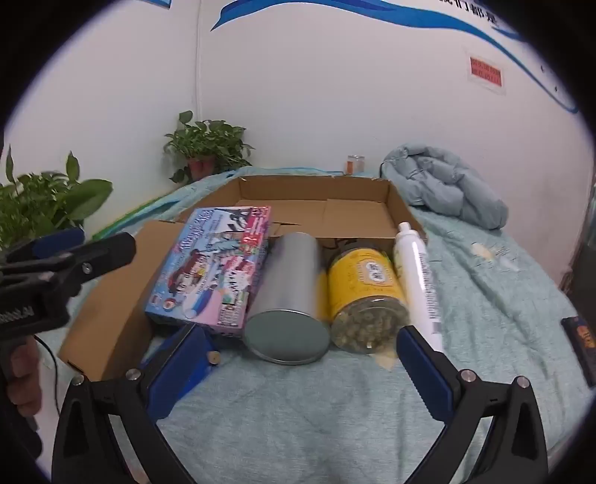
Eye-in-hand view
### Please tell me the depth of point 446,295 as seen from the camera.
Looks like 29.5 cm.

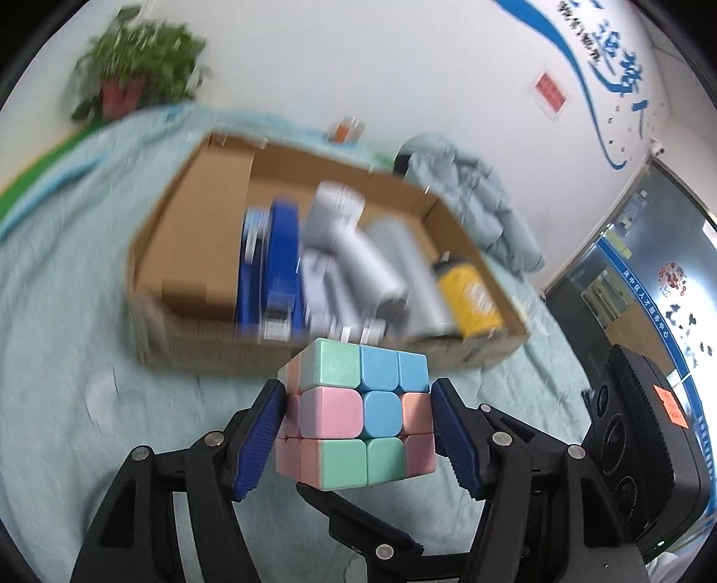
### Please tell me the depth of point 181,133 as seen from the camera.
Looks like 44.2 cm.

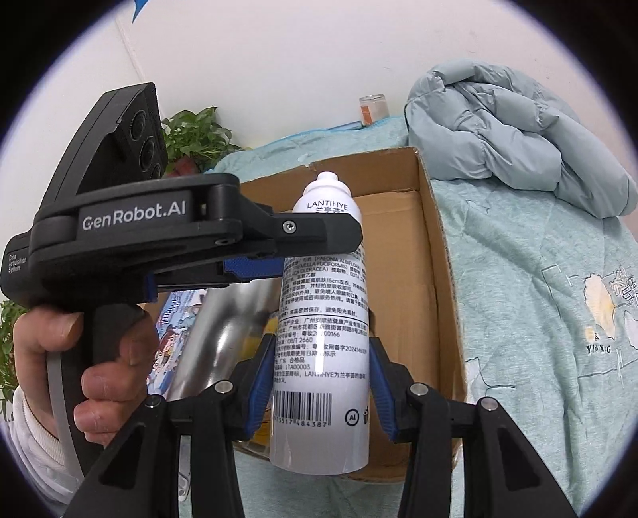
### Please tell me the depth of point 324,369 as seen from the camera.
Looks like 9.1 cm.

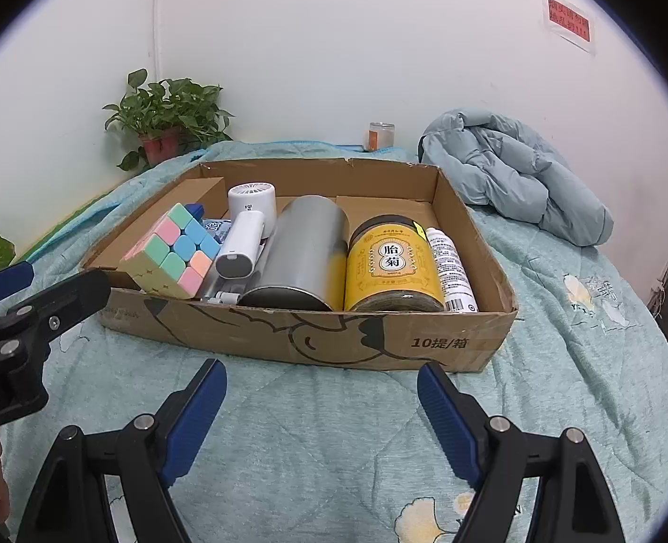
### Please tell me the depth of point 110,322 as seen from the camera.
Looks like 24.7 cm.

